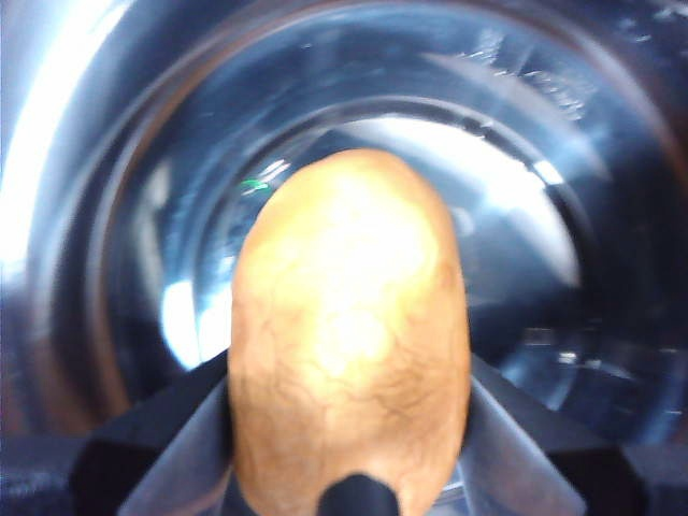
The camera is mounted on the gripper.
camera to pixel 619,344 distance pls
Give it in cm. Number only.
16.3
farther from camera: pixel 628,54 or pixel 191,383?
pixel 628,54
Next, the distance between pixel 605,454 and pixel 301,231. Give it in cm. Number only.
5.7
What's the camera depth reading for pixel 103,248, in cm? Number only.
15.4
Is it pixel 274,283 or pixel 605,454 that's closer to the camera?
pixel 605,454
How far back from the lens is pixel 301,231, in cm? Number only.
8.7
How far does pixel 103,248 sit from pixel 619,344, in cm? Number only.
17.1
